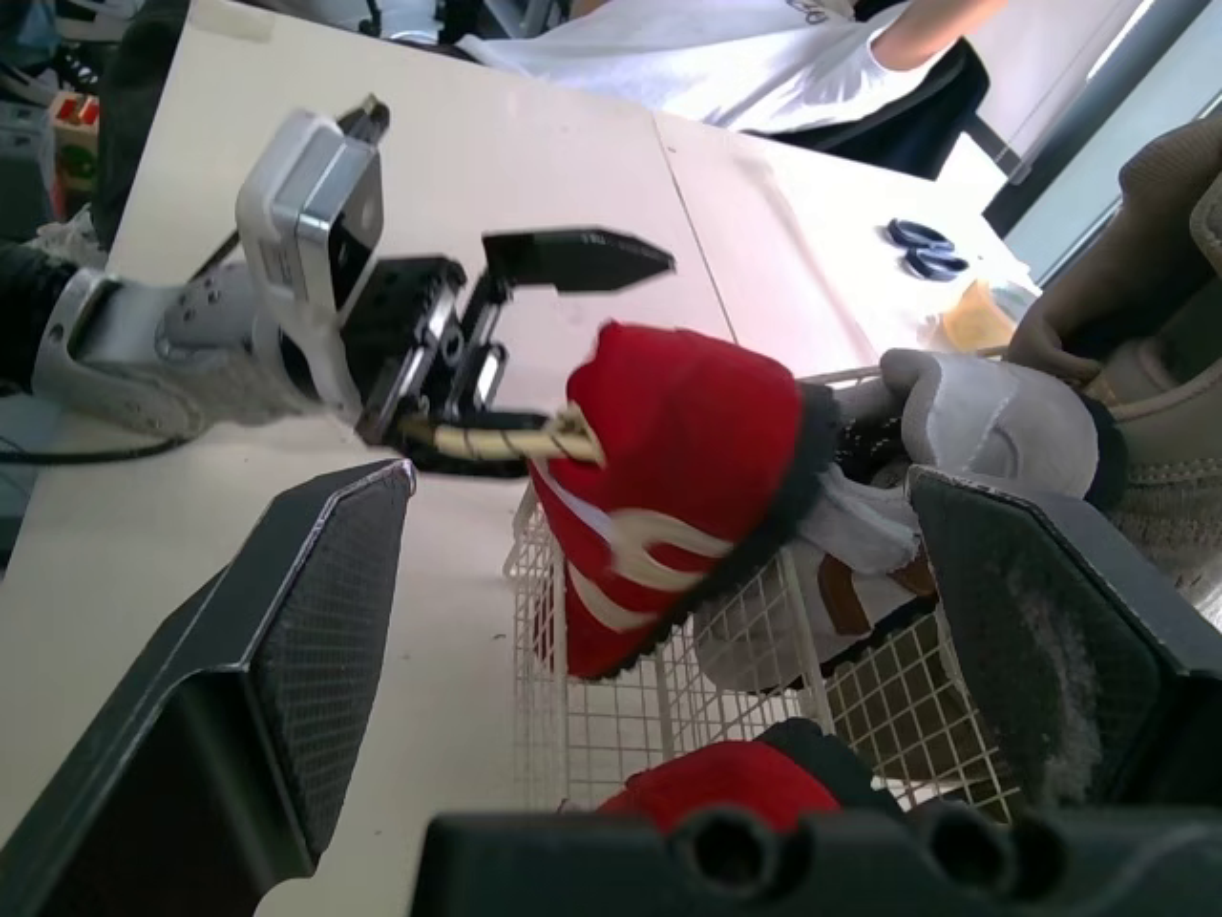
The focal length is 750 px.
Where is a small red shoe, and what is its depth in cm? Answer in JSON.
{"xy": [718, 447], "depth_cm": 18.2}
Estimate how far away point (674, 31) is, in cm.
93.2
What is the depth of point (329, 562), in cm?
7.5
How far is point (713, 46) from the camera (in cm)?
92.1
